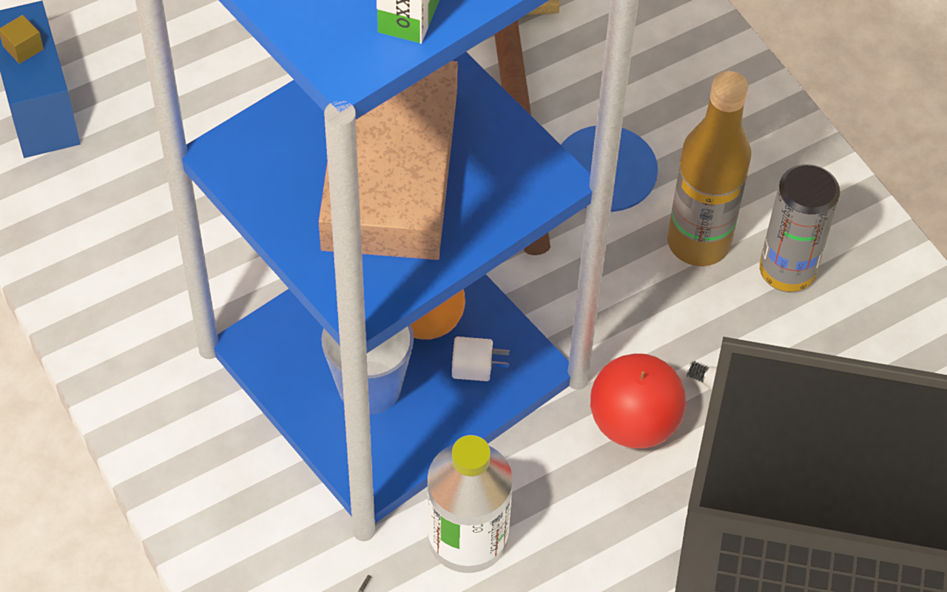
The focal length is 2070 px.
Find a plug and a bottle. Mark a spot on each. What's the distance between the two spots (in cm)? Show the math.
Plug: at (475, 358), depth ≈ 179.1 cm
Bottle: at (469, 505), depth ≈ 164.8 cm
Gap in the image plane ≈ 11.3 cm
Depth gap = 179.1 - 164.8 = 14.3 cm
Straight-line distance = sqrt(gap in the image plane^2 + depth gap^2) = sqrt(11.3^2 + 14.3^2) = 18.2 cm
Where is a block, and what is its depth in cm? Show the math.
Pixel: (21, 39)
Opposite edges: (10, 21), (31, 56)
Apparent span = sqrt((31 - 10)^2 + (56 - 21)^2) = 41 px
Actual span ≈ 3.7 cm
Depth = focal length * actual span / apparent span = 2070 * 3.7 / 41 = 186.8 cm
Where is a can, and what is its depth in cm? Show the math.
Pixel: (799, 227)
Opposite edges: (770, 219), (827, 236)
Apparent span = sqrt((827 - 770)^2 + (236 - 219)^2) = 59 px
Actual span ≈ 5.2 cm
Depth = focal length * actual span / apparent span = 2070 * 5.2 / 59 = 182.4 cm
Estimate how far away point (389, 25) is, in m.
1.289
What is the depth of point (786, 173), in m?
1.805
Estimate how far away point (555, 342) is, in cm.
186.3
